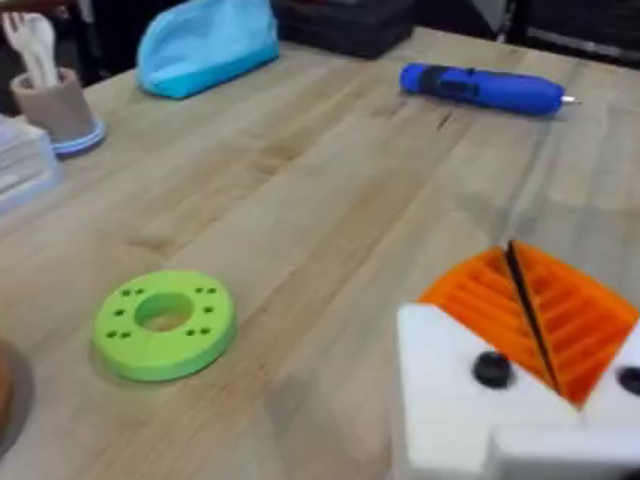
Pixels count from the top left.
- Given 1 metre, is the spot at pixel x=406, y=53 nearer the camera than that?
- yep
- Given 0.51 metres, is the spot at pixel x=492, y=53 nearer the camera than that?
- nope
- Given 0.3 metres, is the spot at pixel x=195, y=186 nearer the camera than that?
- nope
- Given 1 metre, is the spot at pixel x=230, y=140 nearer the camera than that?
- yep
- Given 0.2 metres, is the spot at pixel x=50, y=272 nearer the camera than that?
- nope
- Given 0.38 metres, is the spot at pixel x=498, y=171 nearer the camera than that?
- nope
